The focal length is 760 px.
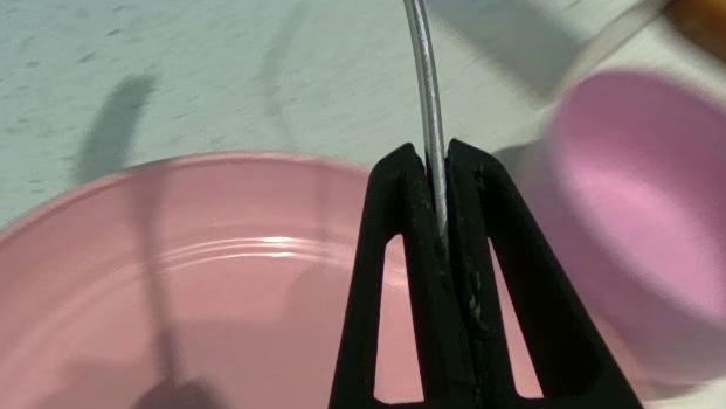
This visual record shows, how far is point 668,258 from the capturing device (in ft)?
0.927

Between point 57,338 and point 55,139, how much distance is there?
2.94 inches

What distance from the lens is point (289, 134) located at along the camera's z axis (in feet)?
0.899

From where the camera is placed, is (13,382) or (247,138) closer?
(13,382)

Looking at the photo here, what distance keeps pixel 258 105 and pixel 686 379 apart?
0.562 feet

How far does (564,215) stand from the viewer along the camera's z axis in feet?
0.721

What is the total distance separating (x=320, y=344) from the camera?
219 millimetres

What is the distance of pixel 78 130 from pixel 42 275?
0.066 metres

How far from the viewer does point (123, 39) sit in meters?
0.280

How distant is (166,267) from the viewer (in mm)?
217

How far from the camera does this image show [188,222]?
22.2 cm

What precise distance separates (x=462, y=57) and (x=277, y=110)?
98 mm

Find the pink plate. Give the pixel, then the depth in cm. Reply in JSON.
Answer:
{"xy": [56, 394], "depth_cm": 18.9}

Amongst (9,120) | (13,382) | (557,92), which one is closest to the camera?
(13,382)

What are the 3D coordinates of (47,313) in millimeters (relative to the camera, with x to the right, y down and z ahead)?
(-81, 28, 198)

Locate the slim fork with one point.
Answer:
[413,11]

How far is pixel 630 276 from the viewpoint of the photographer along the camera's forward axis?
0.208 m

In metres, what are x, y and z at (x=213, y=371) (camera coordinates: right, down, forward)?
(-0.040, 0.045, 0.205)
